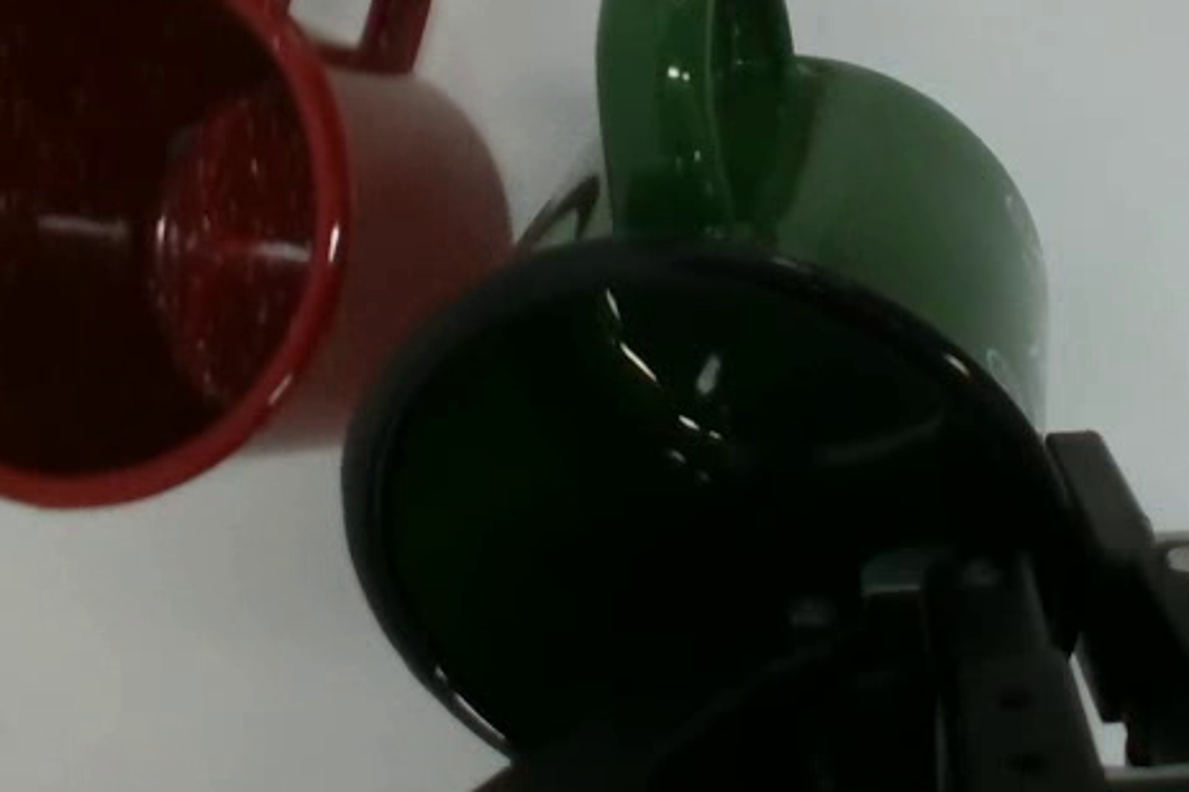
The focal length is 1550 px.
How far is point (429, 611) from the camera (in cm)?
19.6
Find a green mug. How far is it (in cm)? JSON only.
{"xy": [744, 375], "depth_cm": 23.2}
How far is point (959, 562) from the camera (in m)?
0.160
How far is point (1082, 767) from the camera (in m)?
0.109
